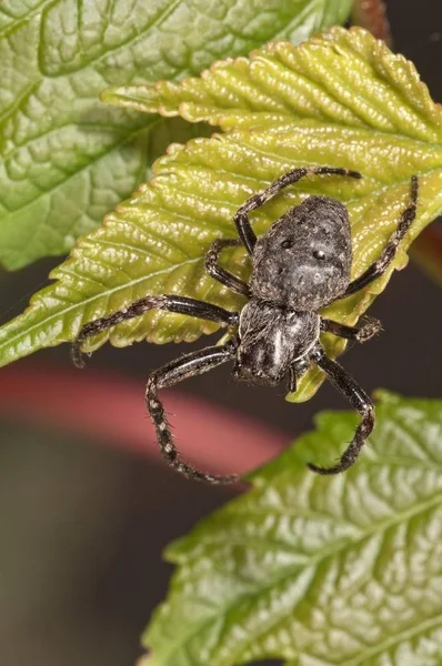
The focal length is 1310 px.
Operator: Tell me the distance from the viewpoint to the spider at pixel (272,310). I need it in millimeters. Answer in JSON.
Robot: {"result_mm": 123}
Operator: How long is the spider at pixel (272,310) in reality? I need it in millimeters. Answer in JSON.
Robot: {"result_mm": 32}
